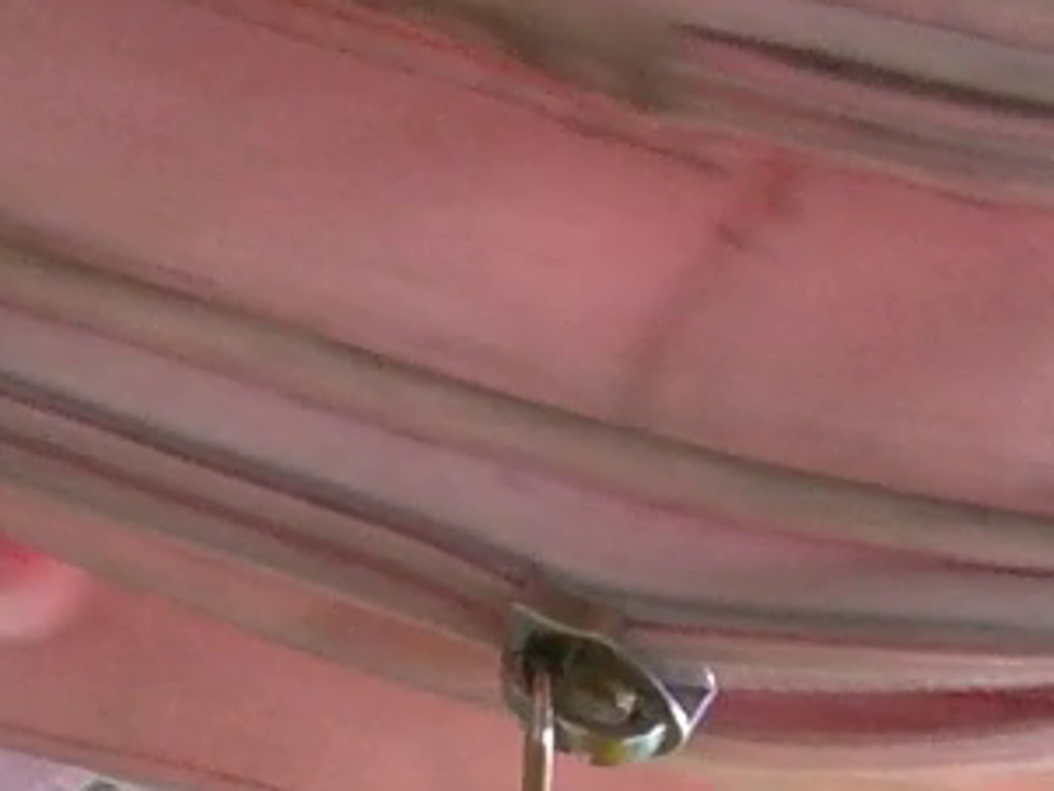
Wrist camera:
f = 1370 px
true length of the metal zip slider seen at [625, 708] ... 1.2 centimetres
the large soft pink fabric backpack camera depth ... 7.8 centimetres
